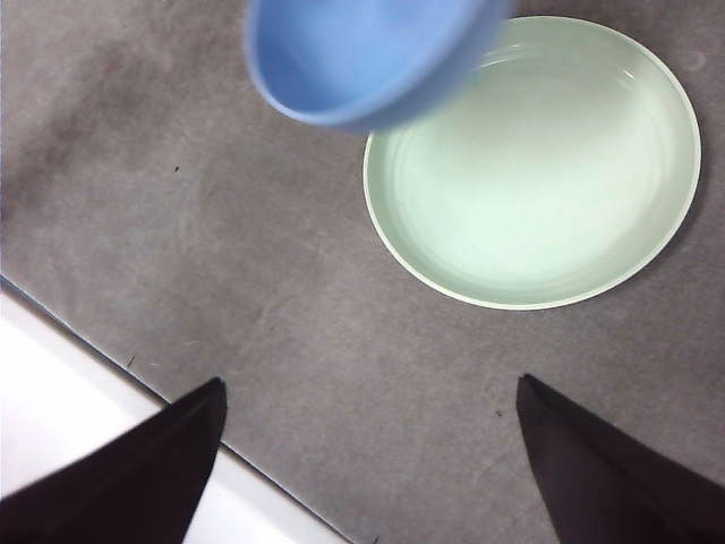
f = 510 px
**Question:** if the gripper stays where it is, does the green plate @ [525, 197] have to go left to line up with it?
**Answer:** yep

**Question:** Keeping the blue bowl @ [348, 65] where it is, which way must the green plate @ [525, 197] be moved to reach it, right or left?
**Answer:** left

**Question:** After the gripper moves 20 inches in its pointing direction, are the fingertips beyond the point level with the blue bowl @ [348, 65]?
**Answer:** yep

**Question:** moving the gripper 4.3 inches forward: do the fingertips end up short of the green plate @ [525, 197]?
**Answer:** yep

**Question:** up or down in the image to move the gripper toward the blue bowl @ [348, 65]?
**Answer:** up

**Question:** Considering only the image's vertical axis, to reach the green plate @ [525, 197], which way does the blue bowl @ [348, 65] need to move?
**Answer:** down

